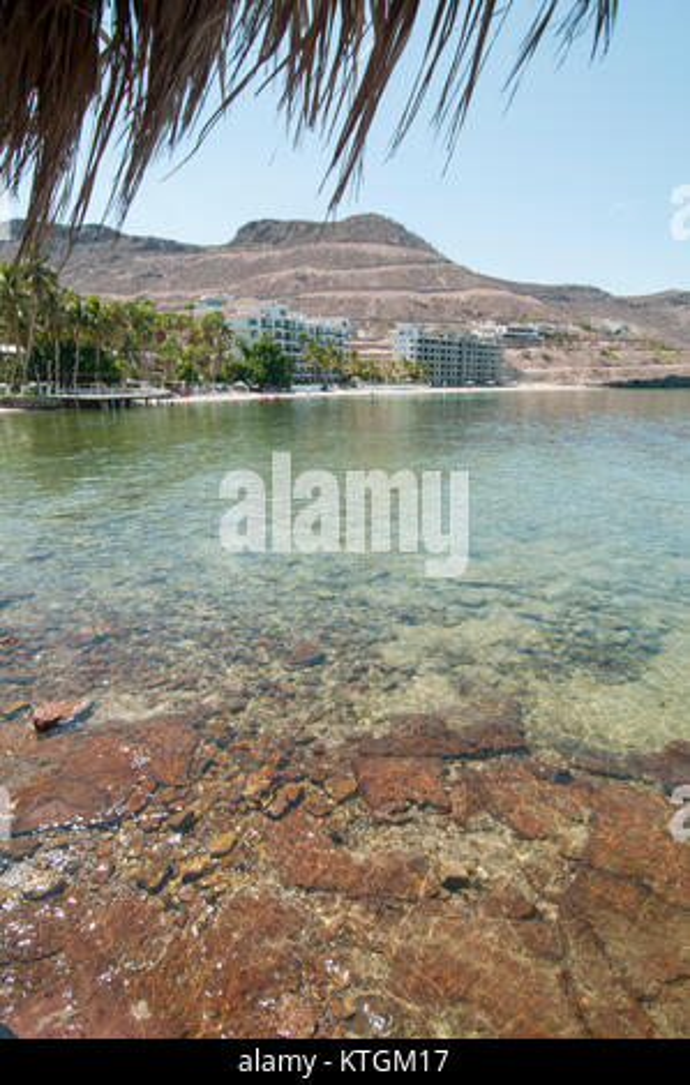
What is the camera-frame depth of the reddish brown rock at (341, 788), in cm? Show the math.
Edges: (324, 788), (357, 788)
True size parallel to the image plane ≈ 22.8 cm
Size in pixels = 357 − 324 = 33 px
Focal length ≈ 560 px
Depth = focal length × true size / size in pixels = 560 × 22.8 / 33 = 386.9 cm
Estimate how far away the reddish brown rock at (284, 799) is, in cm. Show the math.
Edges: (268, 817), (302, 783)
True size parallel to the image plane ≈ 31.5 cm
Size in pixels = √((302 − 268)² + (817 − 783)²) = 48 px
Depth = focal length × true size / size in pixels = 560 × 31.5 / 48 = 367.5 cm
